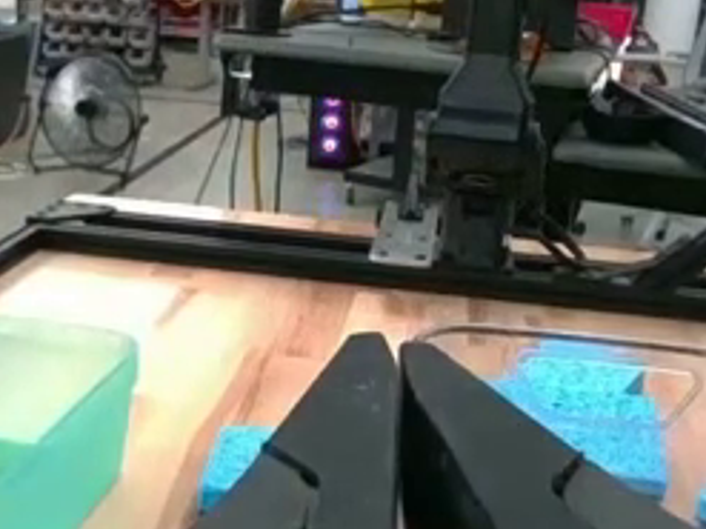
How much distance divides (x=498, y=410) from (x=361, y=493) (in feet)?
0.069

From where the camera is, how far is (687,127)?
78.3cm

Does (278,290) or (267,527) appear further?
(278,290)

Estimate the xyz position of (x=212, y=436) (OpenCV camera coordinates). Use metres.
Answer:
(-0.077, 0.093, 0.510)

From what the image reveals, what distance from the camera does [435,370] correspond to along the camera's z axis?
0.097 m

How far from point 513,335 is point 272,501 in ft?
2.021

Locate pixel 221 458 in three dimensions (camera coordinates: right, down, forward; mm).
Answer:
(-68, 99, 475)

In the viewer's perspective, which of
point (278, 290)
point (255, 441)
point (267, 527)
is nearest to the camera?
point (267, 527)

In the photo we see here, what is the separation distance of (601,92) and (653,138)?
0.207 feet

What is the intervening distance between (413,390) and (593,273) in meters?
0.708

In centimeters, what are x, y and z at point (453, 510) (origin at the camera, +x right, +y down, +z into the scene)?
(0.8, 2.1, 7.9)

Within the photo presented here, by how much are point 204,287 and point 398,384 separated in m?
0.625

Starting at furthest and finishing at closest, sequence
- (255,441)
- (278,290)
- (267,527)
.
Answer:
(278,290)
(255,441)
(267,527)

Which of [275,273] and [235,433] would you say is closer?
[235,433]

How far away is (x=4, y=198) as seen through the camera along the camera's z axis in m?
2.896

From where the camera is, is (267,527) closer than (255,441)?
Yes

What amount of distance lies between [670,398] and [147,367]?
33.2 centimetres

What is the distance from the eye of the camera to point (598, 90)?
83.7 centimetres

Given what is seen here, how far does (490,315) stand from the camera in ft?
2.292

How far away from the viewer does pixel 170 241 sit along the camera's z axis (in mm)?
758

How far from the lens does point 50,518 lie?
1.276ft

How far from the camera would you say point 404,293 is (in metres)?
0.727

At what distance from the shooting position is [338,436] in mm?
80
